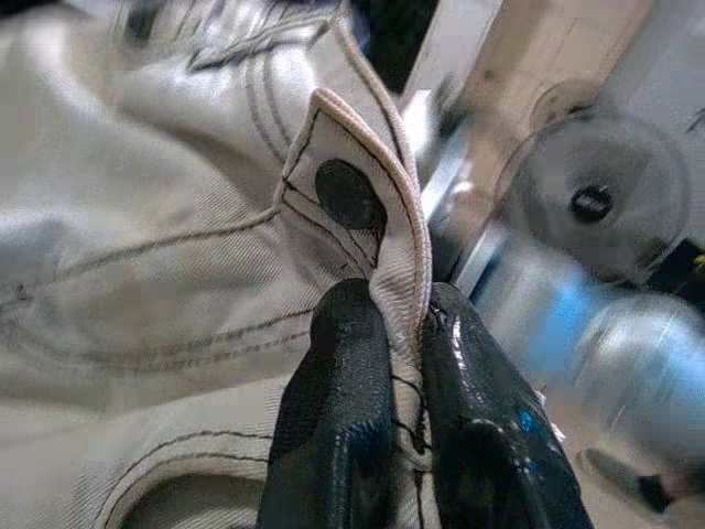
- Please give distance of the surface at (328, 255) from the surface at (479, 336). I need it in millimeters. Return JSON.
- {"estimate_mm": 42}
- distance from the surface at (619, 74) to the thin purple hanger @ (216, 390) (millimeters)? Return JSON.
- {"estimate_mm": null}
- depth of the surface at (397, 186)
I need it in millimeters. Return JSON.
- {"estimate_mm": 74}
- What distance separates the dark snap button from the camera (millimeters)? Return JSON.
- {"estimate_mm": 84}
